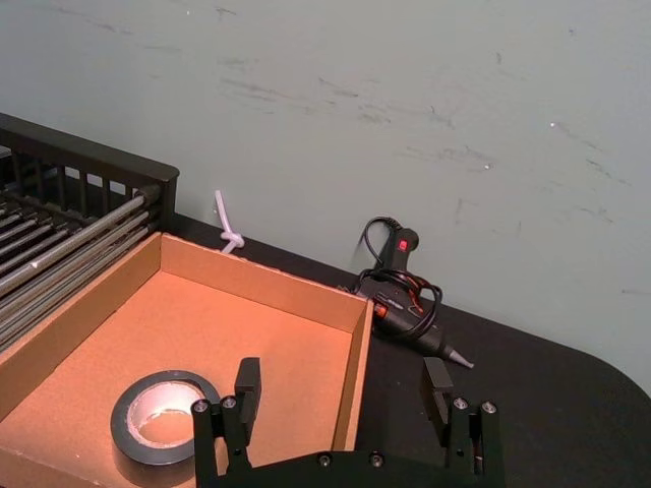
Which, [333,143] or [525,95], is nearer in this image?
[525,95]

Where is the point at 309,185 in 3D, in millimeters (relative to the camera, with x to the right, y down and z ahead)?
(-19, -67, 417)

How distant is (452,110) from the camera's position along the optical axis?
355mm

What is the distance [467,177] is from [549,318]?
0.184 metres

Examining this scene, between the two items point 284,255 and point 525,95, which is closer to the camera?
point 525,95

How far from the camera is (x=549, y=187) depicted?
36.6cm

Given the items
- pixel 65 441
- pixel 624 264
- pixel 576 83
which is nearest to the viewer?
pixel 65 441

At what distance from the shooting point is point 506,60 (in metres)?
0.328

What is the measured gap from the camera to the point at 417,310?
13.99 inches

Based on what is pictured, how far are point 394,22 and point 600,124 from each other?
19.4cm

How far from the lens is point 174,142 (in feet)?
1.418

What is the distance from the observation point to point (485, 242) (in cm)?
40.4

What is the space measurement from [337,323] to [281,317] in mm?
50

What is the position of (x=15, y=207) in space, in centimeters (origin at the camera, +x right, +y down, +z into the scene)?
(-29.5, -4.0, 37.5)

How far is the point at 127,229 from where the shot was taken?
0.309m

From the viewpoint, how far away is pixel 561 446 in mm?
307

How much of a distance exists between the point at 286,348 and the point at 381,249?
6.35 inches
